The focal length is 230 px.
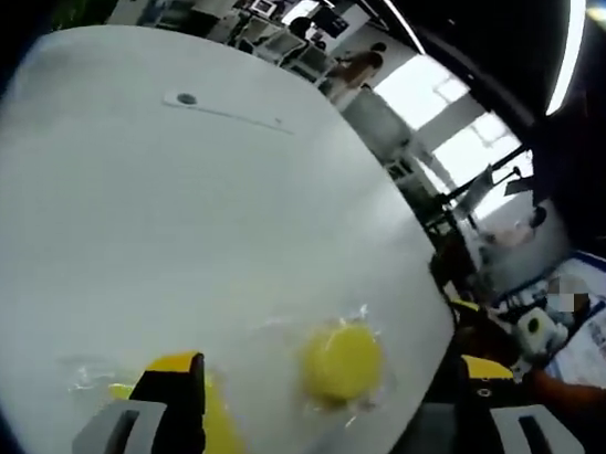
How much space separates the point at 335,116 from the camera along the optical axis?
0.817m

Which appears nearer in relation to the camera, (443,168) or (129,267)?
(129,267)

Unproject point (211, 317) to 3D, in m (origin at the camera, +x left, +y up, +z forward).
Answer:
(0.078, -0.073, 0.174)

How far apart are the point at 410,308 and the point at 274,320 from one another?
284 mm

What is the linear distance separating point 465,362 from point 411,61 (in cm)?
567.7

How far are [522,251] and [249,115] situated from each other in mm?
4222

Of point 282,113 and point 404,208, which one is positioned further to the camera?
point 404,208

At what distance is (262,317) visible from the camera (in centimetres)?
20.3

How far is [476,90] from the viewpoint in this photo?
2.928 meters

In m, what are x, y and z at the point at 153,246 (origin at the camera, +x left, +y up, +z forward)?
(0.132, -0.014, 0.173)

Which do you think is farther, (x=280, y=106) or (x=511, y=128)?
(x=511, y=128)

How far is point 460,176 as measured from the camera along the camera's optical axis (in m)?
3.437

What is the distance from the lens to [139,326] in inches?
5.16

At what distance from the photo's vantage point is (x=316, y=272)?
0.930 ft

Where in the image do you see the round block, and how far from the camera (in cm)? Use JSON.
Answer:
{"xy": [341, 363], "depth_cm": 18.0}

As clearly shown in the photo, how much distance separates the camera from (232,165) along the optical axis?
0.298m

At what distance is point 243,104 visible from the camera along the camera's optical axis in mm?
417

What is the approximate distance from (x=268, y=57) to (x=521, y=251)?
176.37 inches

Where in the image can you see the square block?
[217,446]
